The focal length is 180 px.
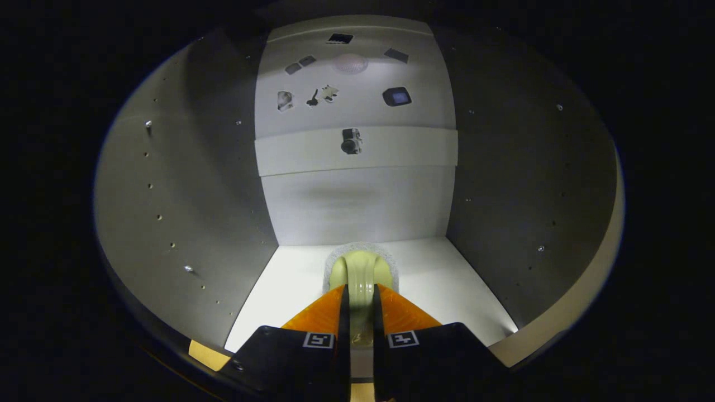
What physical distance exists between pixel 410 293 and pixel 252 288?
22.3 cm

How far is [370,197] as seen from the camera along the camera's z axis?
0.304 metres

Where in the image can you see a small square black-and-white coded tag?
(319, 340)

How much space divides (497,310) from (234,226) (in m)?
0.368

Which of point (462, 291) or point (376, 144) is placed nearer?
point (462, 291)

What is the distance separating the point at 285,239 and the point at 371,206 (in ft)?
0.589

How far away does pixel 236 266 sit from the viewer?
0.621ft

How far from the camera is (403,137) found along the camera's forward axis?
0.265 m

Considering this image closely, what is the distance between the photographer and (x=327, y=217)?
0.315 meters

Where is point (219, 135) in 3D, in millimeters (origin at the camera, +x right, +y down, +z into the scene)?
(-182, -106, 163)

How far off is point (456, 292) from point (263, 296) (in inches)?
10.06

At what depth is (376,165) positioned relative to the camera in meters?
0.282

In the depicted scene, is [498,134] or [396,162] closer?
[498,134]

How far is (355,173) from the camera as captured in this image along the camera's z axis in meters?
0.285

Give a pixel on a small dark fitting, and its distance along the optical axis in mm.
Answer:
(351, 140), 264 mm

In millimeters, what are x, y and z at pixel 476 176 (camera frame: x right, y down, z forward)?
(172, -56, 235)

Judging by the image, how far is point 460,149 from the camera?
0.266 m

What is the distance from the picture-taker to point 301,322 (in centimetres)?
8.2

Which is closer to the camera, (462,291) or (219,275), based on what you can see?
(219,275)
